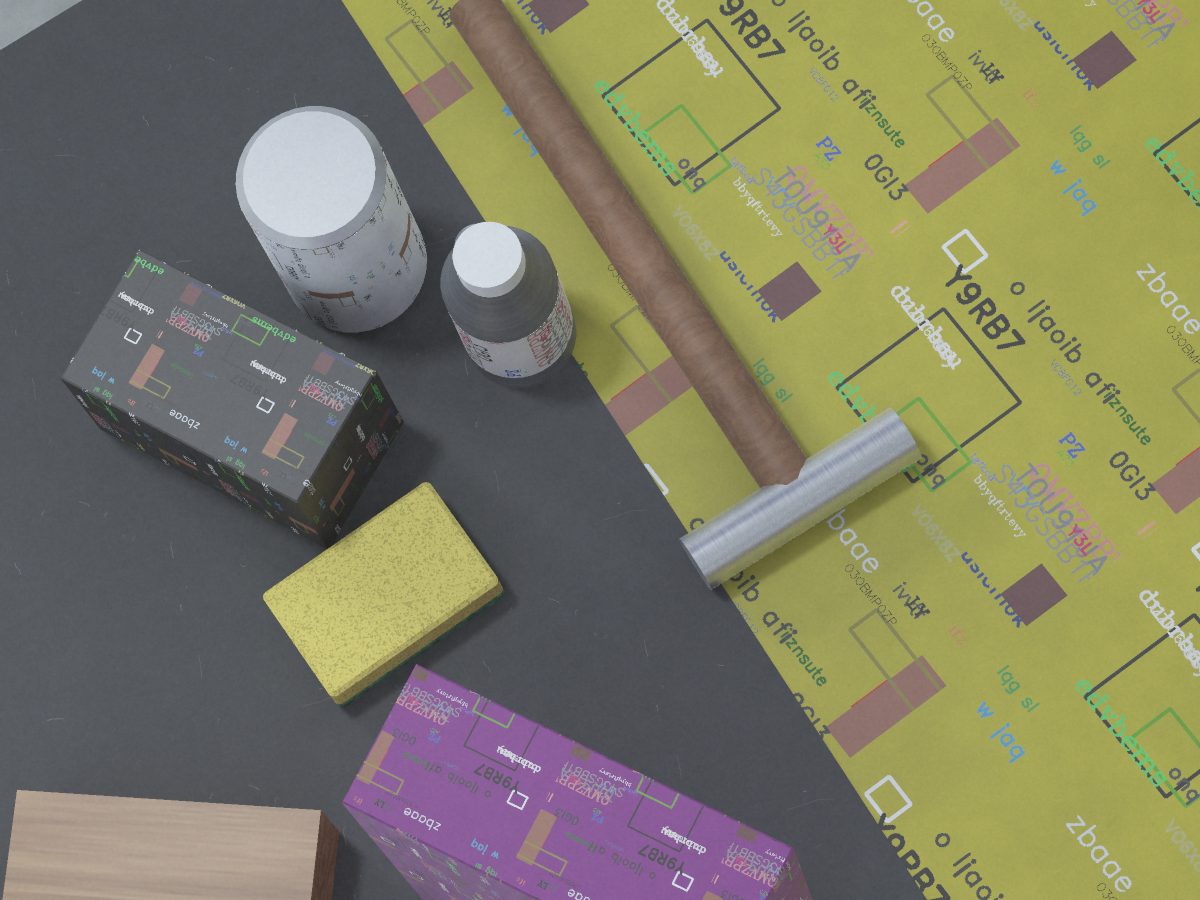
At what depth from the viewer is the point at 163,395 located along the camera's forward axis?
1.812 meters

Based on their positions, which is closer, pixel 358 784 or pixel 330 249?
pixel 358 784

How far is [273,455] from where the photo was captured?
179.8 cm

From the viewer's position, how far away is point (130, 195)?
75.80 inches

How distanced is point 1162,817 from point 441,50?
48.9 cm

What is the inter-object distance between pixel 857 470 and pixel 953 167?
0.158 metres

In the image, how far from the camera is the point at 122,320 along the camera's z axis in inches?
71.82

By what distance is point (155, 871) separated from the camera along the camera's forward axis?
178.3 cm

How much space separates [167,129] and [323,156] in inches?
6.64

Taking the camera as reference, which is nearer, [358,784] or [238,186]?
[358,784]

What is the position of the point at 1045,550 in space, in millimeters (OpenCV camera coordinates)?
(196, 44, 1826)

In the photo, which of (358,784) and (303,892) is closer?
(358,784)

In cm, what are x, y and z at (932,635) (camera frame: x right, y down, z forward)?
(14.6, 8.2, 182.1)

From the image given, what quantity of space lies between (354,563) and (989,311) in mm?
306

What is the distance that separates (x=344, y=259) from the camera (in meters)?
1.799

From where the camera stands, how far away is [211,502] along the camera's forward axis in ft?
6.158

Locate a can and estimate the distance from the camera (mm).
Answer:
[332, 218], 1778 mm

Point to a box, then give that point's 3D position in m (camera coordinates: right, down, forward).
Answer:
(234, 398), at (-0.159, -0.022, 1.808)

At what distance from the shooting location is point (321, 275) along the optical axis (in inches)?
71.36
